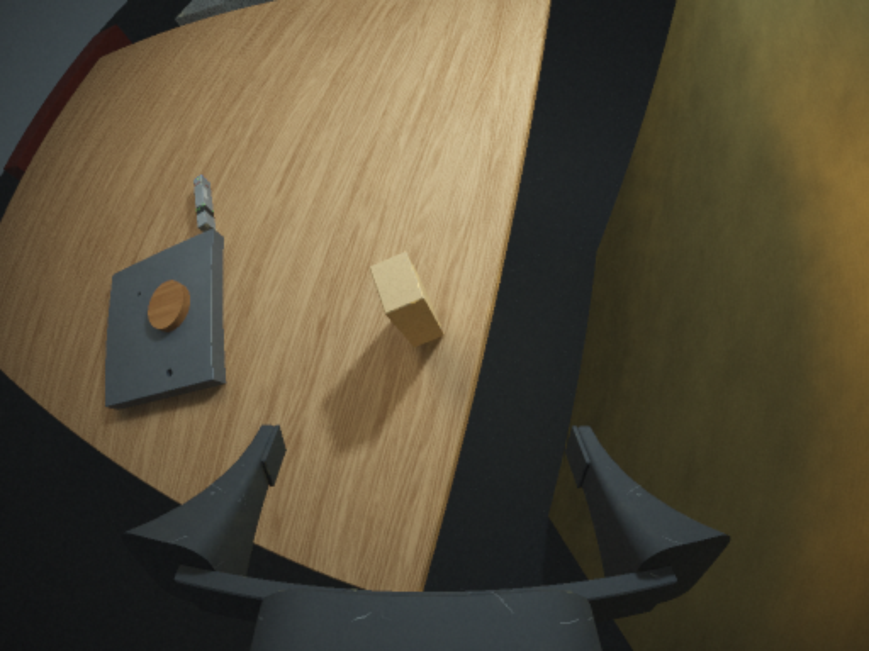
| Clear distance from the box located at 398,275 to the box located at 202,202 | 235 mm |
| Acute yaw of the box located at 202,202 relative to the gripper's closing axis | 67 deg |
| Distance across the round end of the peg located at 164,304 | 51 mm |
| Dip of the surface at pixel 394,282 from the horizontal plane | 0 deg |
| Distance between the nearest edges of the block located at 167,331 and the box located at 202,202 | 10 mm |
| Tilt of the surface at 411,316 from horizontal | 90 deg |
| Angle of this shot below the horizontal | 70 deg |
